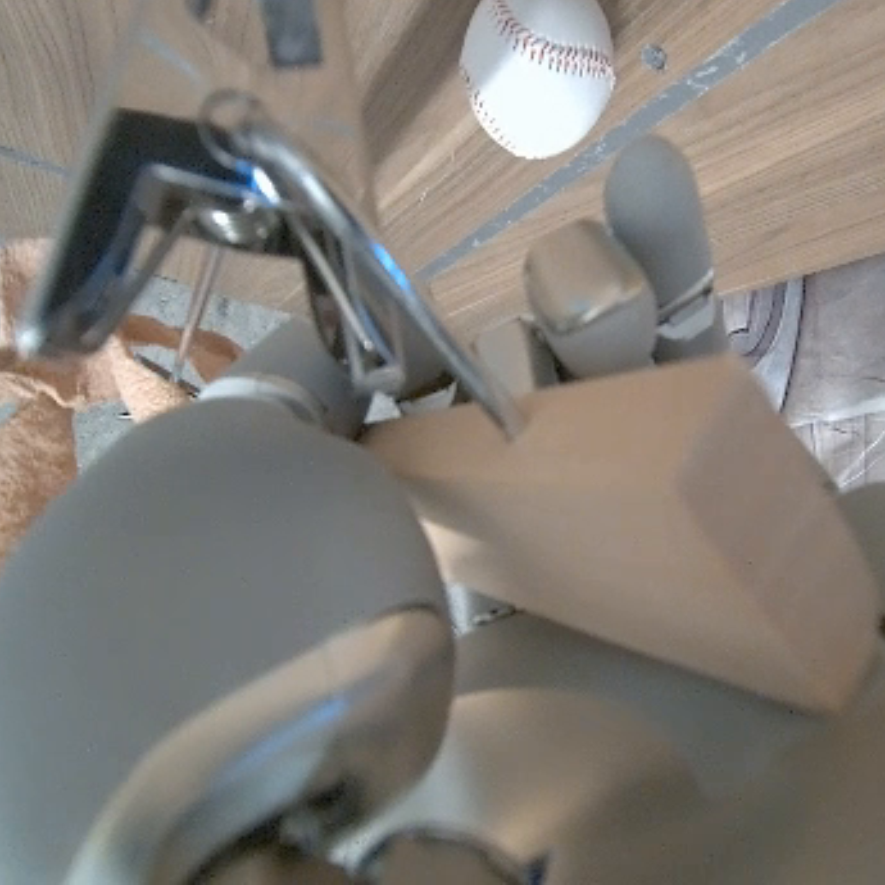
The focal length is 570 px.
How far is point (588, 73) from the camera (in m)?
0.252
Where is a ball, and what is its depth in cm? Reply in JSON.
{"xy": [539, 57], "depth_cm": 24.4}
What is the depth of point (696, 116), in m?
0.349
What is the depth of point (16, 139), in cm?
44.7
